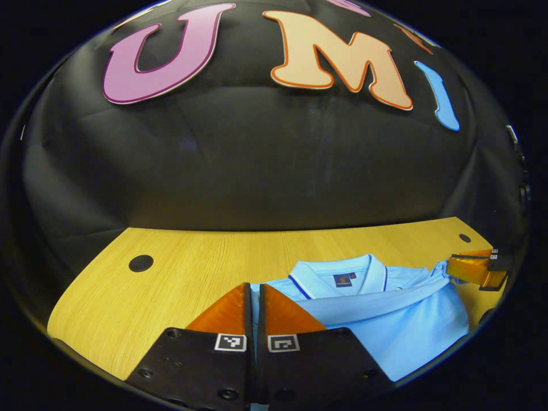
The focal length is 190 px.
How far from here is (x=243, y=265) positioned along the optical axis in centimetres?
26.1

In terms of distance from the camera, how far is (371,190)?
1.132 ft

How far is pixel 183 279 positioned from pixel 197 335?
0.193 metres

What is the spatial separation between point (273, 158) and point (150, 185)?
9.45 inches

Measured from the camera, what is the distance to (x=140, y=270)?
0.219m

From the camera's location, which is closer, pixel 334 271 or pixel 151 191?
pixel 334 271

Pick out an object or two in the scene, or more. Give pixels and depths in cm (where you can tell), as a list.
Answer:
- light blue polo shirt [395, 322]
- wooden table [178, 274]: 22.6 cm

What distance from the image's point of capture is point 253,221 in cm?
34.6

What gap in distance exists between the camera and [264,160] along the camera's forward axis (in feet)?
0.980

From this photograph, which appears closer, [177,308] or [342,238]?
[177,308]

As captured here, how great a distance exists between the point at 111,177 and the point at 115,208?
0.274 feet

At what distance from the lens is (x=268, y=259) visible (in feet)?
0.919

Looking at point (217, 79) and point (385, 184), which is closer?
point (217, 79)

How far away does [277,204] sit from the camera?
336 mm

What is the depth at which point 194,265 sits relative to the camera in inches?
9.85

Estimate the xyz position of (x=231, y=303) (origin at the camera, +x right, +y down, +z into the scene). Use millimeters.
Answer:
(-27, 75, 104)

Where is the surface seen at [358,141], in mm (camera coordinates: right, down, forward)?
(160, -135, 299)

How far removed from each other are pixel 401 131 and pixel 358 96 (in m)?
0.130
